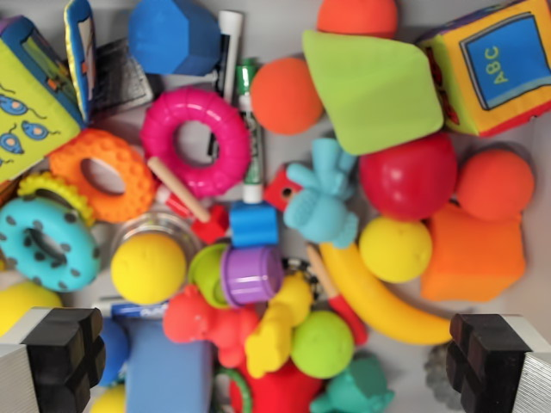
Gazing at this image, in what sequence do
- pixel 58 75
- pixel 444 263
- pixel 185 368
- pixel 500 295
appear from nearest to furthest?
pixel 58 75
pixel 444 263
pixel 185 368
pixel 500 295

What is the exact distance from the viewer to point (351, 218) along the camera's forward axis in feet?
1.24

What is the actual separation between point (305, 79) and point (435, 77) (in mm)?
102

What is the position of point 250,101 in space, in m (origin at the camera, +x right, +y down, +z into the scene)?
(-0.025, -0.085, 0.352)

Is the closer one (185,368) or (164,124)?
(164,124)

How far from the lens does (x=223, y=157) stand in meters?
0.37

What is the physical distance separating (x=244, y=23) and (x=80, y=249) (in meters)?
0.23

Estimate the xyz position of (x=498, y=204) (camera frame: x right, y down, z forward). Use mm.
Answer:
(182, -3, 368)

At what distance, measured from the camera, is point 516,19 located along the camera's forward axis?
1.002ft

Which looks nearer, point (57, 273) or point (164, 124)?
point (164, 124)

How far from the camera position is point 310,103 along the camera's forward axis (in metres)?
0.34

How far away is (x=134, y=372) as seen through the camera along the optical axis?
0.41 meters

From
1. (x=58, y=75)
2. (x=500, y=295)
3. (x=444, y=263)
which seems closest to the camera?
(x=58, y=75)

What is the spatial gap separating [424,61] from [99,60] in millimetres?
241

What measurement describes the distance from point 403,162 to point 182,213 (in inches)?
7.88

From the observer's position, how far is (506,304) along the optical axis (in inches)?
17.50

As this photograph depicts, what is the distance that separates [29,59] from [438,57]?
27.8 centimetres

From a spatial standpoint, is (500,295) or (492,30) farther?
(500,295)

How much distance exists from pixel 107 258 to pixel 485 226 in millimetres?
355

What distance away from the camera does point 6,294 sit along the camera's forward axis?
39.6cm

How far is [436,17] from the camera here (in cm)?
36.0

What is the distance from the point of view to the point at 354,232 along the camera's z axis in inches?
15.06

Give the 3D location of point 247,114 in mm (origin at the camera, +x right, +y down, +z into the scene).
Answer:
(-29, -79, 372)
